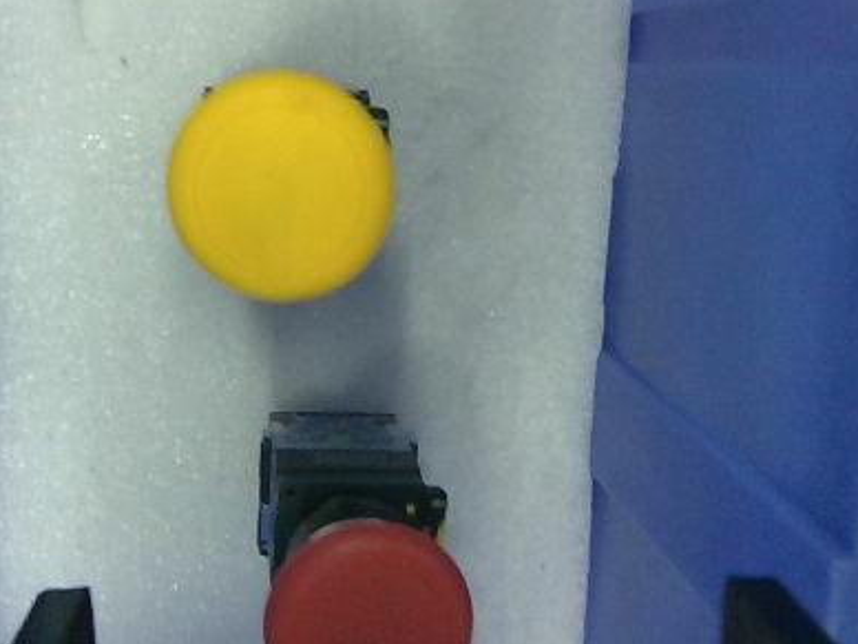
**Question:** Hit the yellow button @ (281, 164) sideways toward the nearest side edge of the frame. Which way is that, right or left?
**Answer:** left

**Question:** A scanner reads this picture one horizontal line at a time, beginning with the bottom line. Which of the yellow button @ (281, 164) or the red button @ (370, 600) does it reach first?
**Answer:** the red button

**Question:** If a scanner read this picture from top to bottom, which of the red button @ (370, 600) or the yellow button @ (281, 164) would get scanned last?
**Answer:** the red button

